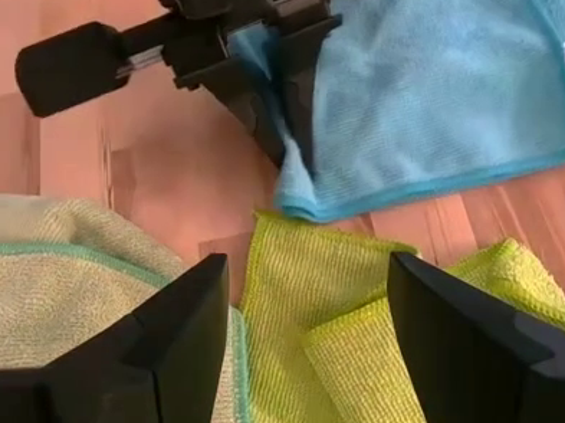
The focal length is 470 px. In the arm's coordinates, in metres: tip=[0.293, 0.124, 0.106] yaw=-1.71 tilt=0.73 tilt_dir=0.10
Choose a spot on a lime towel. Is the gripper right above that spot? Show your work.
Lime towel: pixel (363, 321)
Spot straight below the gripper: (341, 312)
Gap right in the image ≈ 0.009 m
Gap up in the image ≈ -0.004 m
Image right, in the arm's axes = (cos(yaw), sin(yaw)) = (cos(-1.71), sin(-1.71)) = (-0.139, -0.990)
Image up, in the arm's axes = (-sin(yaw), cos(yaw)) = (0.990, -0.139)
Move = gap right · image right + gap up · image up = 0.009 · (-0.139, -0.990) + (-0.004) · (0.990, -0.139) = (-0.005, -0.008) m
Goal = tip + move = (0.293, 0.124) + (-0.005, -0.008) = (0.288, 0.116) m
Length of the move = √((-0.005)² + (-0.008)²) = 0.009 m
Lined up (within 0.02 m)? 0.009 < 0.02, so yes
